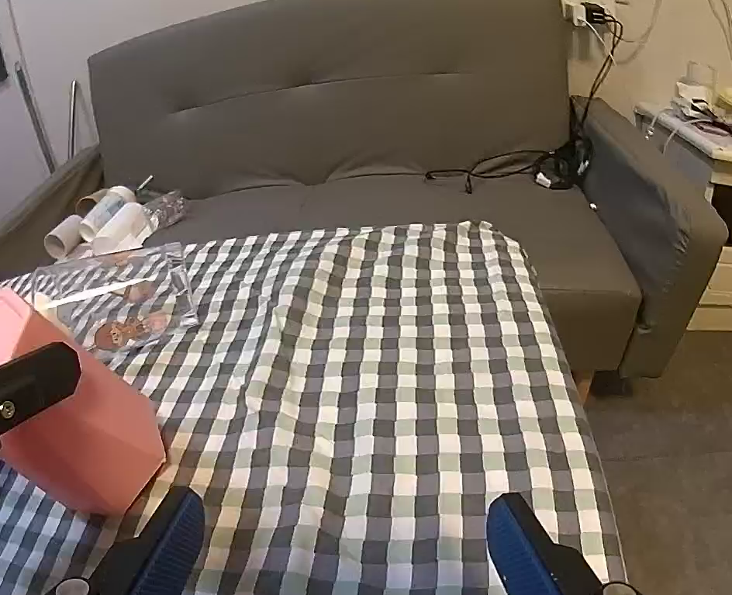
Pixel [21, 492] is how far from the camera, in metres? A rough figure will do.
0.19 m
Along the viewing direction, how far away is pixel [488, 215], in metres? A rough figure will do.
0.85 m
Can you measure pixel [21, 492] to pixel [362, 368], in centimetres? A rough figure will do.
20 cm
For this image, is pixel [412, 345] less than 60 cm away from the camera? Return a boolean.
true
